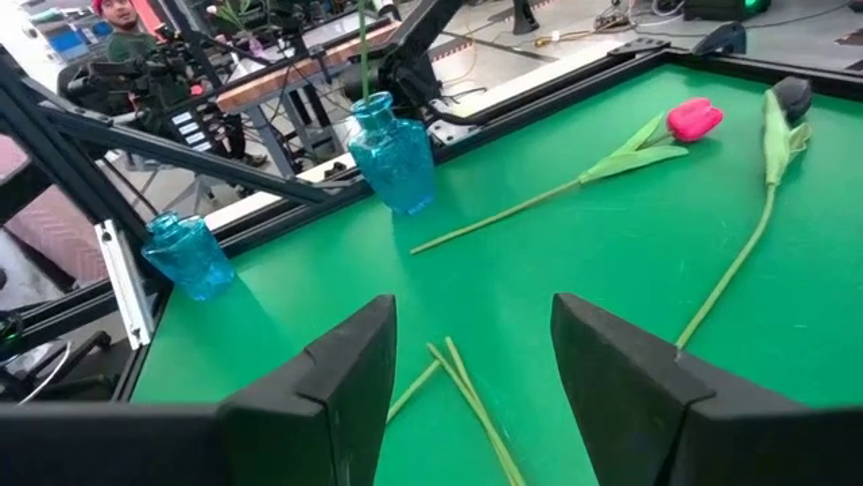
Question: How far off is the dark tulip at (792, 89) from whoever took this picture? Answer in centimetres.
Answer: Roughly 38.8 cm.

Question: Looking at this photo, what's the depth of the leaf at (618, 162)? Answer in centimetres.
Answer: 42.0 cm.

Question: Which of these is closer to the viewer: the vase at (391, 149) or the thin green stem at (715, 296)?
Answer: The thin green stem is the nearer one.

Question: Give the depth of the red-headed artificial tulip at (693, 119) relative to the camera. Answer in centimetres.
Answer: The depth is 41.3 cm.

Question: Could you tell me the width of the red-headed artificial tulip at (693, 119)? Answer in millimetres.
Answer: Probably around 45 mm.

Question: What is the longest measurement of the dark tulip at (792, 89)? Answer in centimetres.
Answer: About 3.7 cm.

